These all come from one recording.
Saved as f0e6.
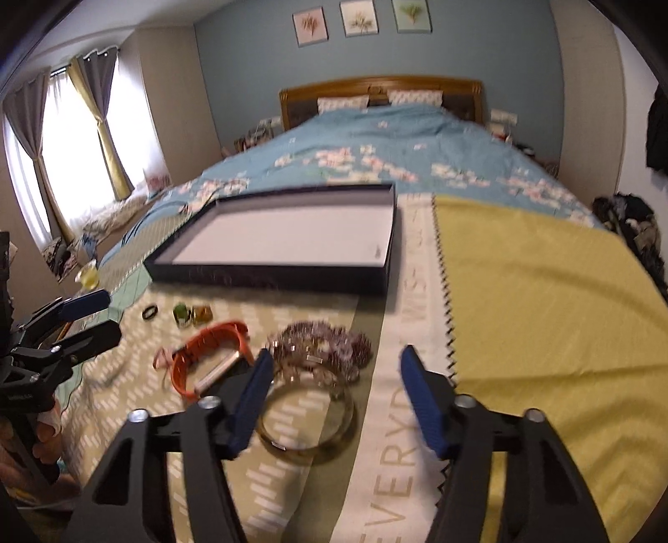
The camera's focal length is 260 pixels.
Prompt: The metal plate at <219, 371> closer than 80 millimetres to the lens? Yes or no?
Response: No

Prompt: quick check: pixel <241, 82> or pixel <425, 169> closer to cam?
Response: Pixel <425, 169>, it seems.

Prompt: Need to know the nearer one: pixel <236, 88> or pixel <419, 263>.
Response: Pixel <419, 263> is closer to the camera.

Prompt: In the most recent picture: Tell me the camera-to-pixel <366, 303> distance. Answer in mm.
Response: 206 millimetres, roughly.

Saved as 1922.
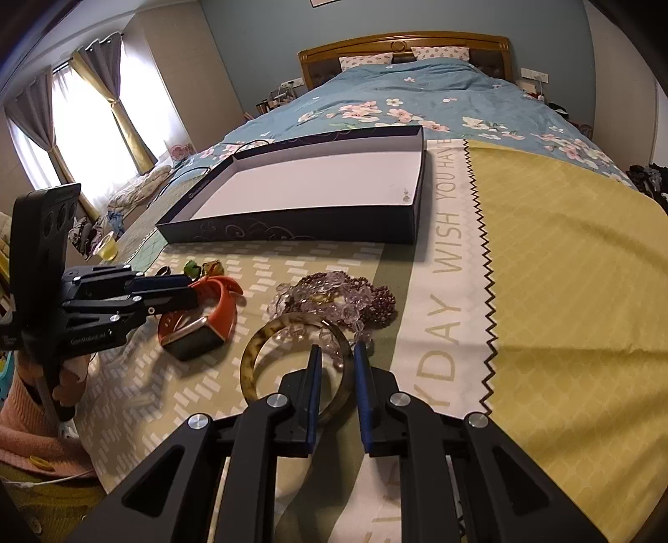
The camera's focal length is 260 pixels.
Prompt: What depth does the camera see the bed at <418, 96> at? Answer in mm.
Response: Roughly 788 millimetres from the viewpoint.

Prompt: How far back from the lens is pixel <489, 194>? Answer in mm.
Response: I'd estimate 189 millimetres.

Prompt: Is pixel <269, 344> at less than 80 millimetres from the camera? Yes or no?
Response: No

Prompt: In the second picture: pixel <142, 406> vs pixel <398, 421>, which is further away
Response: Pixel <142, 406>, I'd say.

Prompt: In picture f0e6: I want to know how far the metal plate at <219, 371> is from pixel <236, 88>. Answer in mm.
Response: Close to 3002 millimetres.

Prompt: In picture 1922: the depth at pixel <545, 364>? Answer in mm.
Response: It's 94 millimetres away.

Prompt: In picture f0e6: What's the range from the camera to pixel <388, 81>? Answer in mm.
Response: Estimated at 1585 millimetres.

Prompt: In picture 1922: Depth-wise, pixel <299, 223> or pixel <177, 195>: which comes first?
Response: Pixel <299, 223> is closer.

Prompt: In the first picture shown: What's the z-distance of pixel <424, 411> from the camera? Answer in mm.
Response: 80 millimetres from the camera.

